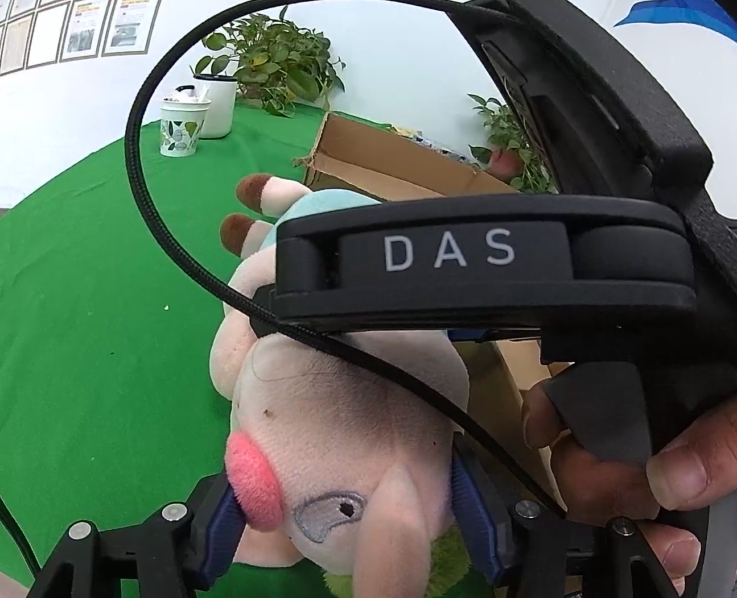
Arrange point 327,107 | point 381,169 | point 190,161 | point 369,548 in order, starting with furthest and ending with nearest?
point 327,107, point 381,169, point 190,161, point 369,548

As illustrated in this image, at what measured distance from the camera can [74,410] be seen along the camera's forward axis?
141 mm

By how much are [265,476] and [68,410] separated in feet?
0.518

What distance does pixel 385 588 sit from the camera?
0.212ft

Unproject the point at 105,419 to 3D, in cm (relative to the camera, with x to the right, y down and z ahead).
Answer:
(-14.9, 6.3, 14.7)

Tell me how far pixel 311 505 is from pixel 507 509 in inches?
2.13

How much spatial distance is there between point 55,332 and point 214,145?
48.2 centimetres

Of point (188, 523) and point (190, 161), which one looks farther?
point (190, 161)

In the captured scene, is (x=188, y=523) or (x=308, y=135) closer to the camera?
(x=188, y=523)

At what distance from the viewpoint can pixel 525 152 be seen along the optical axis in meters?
1.112

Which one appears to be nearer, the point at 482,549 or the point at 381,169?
the point at 482,549

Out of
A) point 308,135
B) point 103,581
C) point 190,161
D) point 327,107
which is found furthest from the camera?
point 327,107

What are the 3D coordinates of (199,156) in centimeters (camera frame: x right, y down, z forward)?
(-26.3, -23.9, 47.9)

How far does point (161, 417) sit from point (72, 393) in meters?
0.063

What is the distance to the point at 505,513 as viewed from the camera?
0.226ft

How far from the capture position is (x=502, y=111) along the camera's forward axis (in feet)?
3.978

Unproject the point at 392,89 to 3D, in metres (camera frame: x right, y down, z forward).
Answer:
(0.104, -0.828, 1.187)

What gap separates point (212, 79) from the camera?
1.638ft

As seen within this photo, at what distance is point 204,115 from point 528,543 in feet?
1.983

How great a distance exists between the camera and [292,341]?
95 millimetres

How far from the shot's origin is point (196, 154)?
48.3 centimetres

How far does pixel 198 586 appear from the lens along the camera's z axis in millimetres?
50

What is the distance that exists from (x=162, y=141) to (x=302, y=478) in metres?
0.570
